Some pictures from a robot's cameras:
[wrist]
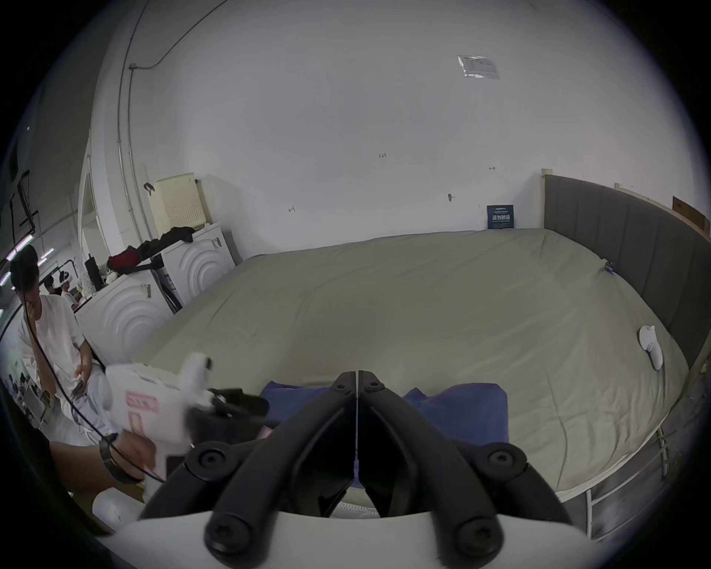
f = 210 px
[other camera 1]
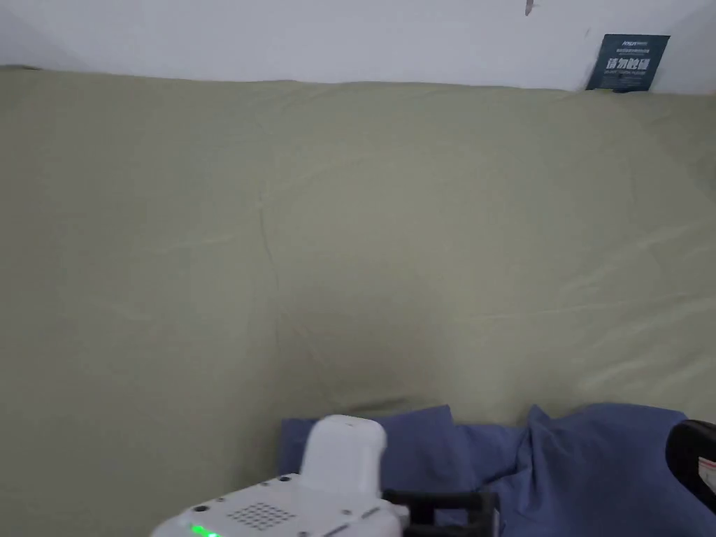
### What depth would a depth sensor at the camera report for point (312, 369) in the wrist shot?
About 17.0 inches

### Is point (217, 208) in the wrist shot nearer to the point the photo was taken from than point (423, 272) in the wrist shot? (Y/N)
N

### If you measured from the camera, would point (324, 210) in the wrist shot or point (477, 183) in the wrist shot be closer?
Point (477, 183) in the wrist shot

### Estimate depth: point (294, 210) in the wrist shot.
About 50.6 inches

